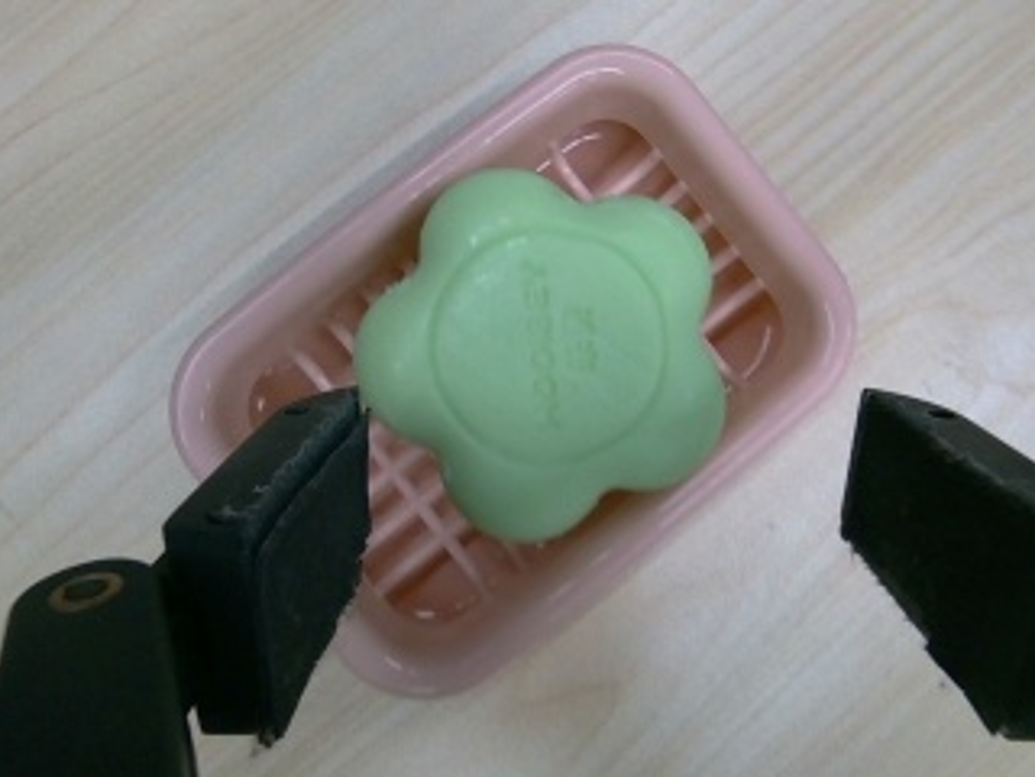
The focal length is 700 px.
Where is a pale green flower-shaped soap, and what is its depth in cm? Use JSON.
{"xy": [535, 364], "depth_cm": 11.5}
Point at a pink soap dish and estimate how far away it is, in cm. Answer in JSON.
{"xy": [609, 124], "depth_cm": 15.5}
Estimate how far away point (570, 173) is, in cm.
15.8
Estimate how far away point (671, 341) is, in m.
0.12
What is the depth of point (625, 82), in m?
0.14
